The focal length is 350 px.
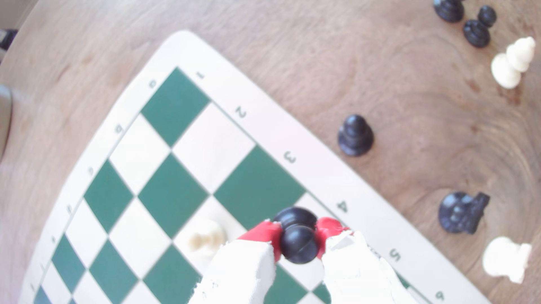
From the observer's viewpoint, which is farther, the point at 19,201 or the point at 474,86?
the point at 19,201

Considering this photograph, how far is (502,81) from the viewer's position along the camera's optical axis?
0.505 feet

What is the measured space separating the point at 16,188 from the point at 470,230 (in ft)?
1.130

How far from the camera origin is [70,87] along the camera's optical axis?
22.1 cm

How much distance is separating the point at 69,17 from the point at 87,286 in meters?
0.239

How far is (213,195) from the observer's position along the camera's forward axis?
7.20 inches

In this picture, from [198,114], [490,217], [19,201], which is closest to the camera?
[490,217]

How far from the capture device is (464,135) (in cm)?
16.0

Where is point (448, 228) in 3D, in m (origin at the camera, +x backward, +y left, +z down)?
(-0.153, -0.082, 0.035)

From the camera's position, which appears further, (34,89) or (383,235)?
(34,89)

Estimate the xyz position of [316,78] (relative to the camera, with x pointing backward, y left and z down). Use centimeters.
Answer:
(-18.0, -1.7, -4.3)

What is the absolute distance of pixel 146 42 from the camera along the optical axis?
208 millimetres

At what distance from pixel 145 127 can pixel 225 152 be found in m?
0.057

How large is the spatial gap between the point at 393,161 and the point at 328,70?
59mm

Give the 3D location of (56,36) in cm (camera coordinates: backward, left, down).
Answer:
(-23.9, 21.7, -11.7)

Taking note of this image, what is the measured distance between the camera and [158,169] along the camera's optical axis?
0.192m

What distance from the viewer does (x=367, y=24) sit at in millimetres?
178

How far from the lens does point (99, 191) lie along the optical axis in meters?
0.200

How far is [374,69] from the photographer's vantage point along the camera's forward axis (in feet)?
0.572

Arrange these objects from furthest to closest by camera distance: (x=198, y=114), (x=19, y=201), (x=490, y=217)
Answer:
(x=19, y=201)
(x=198, y=114)
(x=490, y=217)

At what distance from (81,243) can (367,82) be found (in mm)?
213

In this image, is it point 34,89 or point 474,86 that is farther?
point 34,89

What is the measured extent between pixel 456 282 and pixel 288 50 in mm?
157
